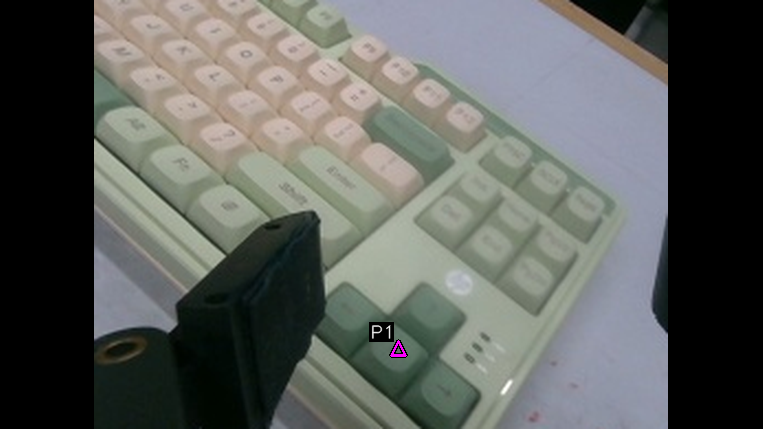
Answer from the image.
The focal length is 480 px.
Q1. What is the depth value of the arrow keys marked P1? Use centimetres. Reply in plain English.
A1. The range from the camera to the arrow keys marked P1 is 14.4 centimeters.

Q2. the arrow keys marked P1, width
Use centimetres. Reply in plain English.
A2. The width of the arrow keys marked P1 is 1.6 centimeters.

